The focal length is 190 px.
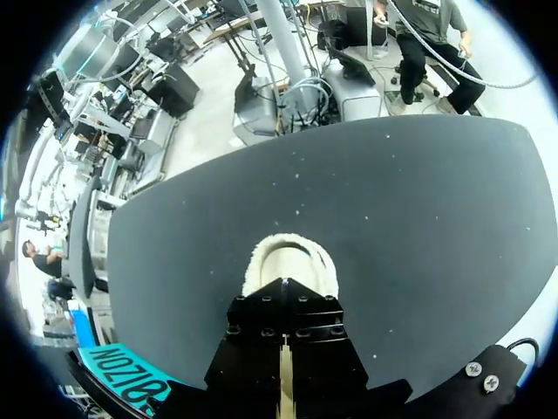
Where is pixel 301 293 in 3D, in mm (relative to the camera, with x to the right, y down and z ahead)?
(9, 41, 90)

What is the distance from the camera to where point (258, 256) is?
0.14 metres

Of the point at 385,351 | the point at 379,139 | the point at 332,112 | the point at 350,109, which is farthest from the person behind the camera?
the point at 332,112

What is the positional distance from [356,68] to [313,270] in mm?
950

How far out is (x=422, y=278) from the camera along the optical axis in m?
0.14

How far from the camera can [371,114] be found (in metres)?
0.81

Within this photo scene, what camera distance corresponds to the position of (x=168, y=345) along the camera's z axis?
208 millimetres

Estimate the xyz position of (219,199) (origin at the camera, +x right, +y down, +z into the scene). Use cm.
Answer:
(-8.6, -2.1, 23.4)

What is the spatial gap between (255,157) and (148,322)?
1.157 feet

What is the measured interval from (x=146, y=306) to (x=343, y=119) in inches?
42.43

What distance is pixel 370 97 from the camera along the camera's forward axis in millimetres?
691

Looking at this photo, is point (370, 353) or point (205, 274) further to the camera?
point (205, 274)

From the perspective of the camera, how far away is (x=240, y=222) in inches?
8.50

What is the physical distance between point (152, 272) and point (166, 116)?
1894mm

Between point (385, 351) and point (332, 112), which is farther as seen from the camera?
point (332, 112)

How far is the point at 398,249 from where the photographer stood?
158 millimetres

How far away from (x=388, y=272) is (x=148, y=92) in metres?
2.21

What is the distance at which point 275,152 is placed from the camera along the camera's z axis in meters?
0.23

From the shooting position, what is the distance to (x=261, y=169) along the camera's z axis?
225mm

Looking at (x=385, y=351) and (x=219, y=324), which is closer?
(x=385, y=351)

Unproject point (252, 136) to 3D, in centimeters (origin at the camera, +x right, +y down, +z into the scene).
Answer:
(-17.4, -42.9, 93.6)

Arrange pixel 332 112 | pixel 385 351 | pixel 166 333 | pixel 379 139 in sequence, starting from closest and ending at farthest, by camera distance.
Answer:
pixel 385 351 < pixel 379 139 < pixel 166 333 < pixel 332 112

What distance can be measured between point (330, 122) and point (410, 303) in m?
0.98
